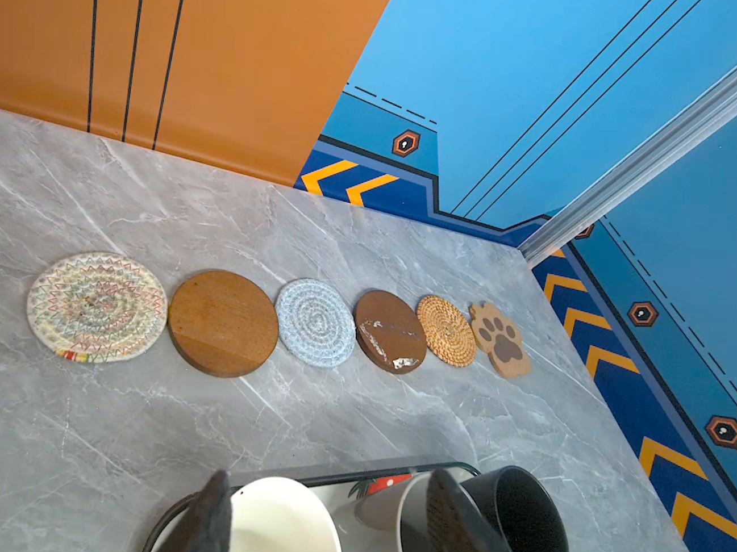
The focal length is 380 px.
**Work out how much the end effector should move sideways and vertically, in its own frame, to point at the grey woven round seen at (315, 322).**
0.014 m to the left / 0.156 m down

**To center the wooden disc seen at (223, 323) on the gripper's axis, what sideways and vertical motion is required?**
0.103 m to the left / 0.122 m down

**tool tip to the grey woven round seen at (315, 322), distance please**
Roughly 0.349 m

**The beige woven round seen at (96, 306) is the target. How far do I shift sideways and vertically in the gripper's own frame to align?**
0.201 m to the left / 0.085 m down

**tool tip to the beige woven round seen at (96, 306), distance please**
Roughly 0.317 m

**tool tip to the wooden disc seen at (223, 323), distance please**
Roughly 0.304 m

